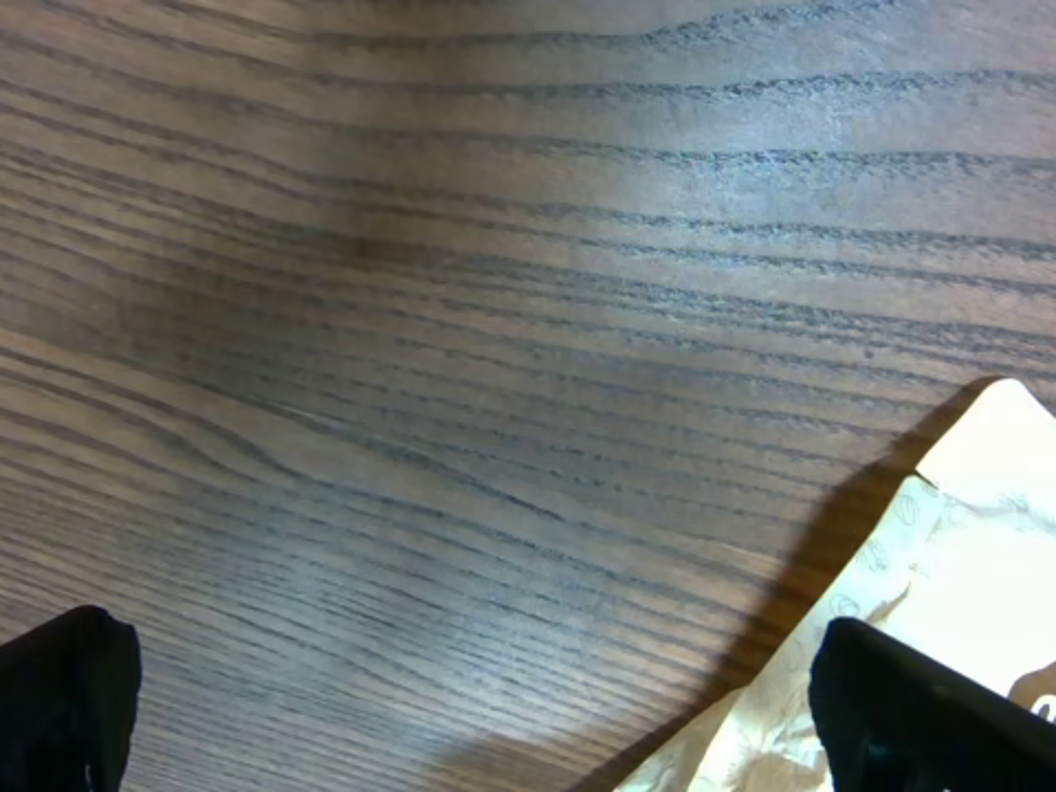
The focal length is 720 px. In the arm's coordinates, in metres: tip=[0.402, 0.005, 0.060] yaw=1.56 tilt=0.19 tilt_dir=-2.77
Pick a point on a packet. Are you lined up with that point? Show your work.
Packet: pixel (980, 575)
Going straight down, the gripper lands at: (484, 467)
Gap right in the picture ≈ 0.110 m
Gap up in the picture ≈ -0.021 m
Picture right, in the arm's axes = (cos(yaw), sin(yaw)) = (cos(1.56), sin(1.56)) = (0.011, 1.000)
Picture up, in the arm's axes = (-sin(yaw), cos(yaw)) = (-1.000, 0.011)
Move = gap right * picture right + gap up * picture up = 0.110 * (0.011, 1.000) + (-0.021) * (-1.000, 0.011) = (0.022, 0.110) m
Goal = tip + move = (0.402, 0.005) + (0.022, 0.110) = (0.424, 0.115) m
Distance to move = sqrt(0.022^2 + 0.110^2) = 0.112 m
Lined up (within 0.02 m)? 0.112 >= 0.02, so no
